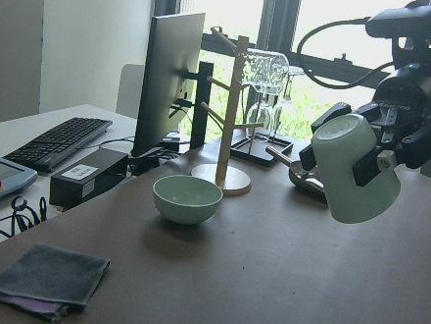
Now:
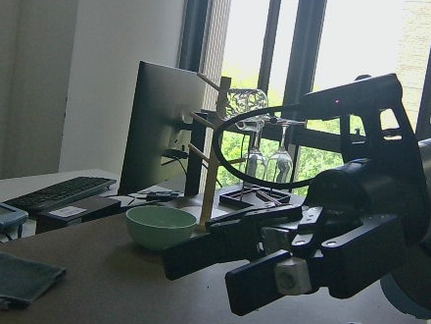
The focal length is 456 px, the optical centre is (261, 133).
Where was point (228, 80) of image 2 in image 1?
[244, 40]
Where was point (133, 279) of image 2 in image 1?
[174, 263]
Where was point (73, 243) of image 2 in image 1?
[104, 220]
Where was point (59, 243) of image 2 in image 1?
[90, 221]
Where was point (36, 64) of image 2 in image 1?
out of view
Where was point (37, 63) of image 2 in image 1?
out of view
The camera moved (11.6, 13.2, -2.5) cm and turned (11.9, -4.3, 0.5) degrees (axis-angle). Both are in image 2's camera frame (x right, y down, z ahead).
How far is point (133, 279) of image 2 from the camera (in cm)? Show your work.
Same point in image 1: (174, 263)
Lens distortion: small
With the camera's turn undone = (174, 263) rotated by (-11.9, 4.3, -0.5) degrees = (205, 372)
Parallax in y = 372 − 279 = 93 px
Pixels from centre = 372 − 133 = 239 px
Depth = (focal length × move down − pixels from centre × move ahead) ÷ parallax = (456 × 13.2 − 239 × (-2.5)) ÷ 93 = (6019.2 − (-597.5)) ÷ 93 = 6616.7 ÷ 93 = 71.1 cm
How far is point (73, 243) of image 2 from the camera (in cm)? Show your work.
Same point in image 1: (104, 220)
Lens distortion: small
With the camera's turn undone = (104, 220) rotated by (-11.9, 4.3, -0.5) degrees = (134, 322)
Parallax in y = 322 − 243 = 79 px
Pixels from centre = 322 − 133 = 189 px
Depth = (focal length × move down − pixels from centre × move ahead) ÷ parallax = (456 × 13.2 − 189 × (-2.5)) ÷ 79 = (6019.2 − (-472.5)) ÷ 79 = 6491.7 ÷ 79 = 82.2 cm
